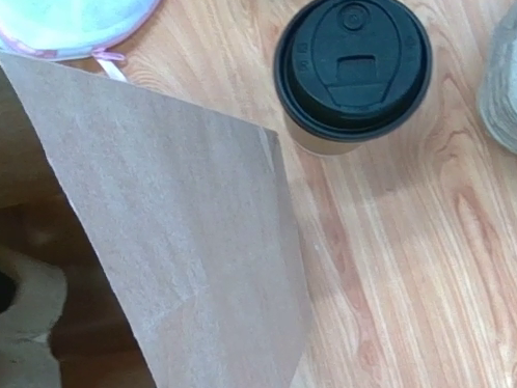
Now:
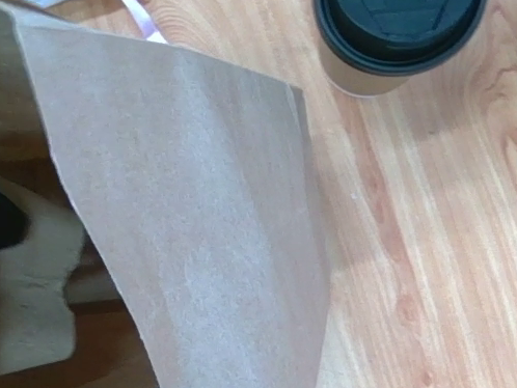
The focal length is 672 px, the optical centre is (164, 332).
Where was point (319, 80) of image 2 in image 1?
[285, 137]
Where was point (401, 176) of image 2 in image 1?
[361, 230]
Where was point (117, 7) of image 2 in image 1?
[96, 70]
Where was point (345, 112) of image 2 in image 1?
[308, 170]
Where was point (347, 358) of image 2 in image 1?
out of view
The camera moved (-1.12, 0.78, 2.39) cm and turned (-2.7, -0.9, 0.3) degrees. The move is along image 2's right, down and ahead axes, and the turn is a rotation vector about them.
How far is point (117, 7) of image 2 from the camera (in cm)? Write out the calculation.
In image 1: (96, 70)
Lens distortion: small
Without the rotation = (96, 70) rotated by (2.7, 0.9, -0.3) degrees = (104, 34)
Parallax in y = 34 - 7 = 27 px
Pixels from centre = 34 - 332 = -298 px
Depth = (focal length * move down - pixels from centre * move ahead) / parallax = (672 * 0.78 - (-298) * 2.39) / 27 = (524.16 - (-712.22)) / 27 = 1236.38 / 27 = 45.8 cm
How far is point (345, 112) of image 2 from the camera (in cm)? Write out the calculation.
In image 1: (308, 170)
Lens distortion: small
Without the rotation = (308, 170) rotated by (2.7, 0.9, -0.3) degrees = (320, 135)
Parallax in x = 320 - 345 = -25 px
Pixels from centre = 320 - 164 = 156 px
Depth = (focal length * move right - pixels from centre * move ahead) / parallax = (672 * (-1.12) - 156 * 2.39) / (-25) = (-752.64 - 372.84) / (-25) = -1125.48 / (-25) = 45.0 cm
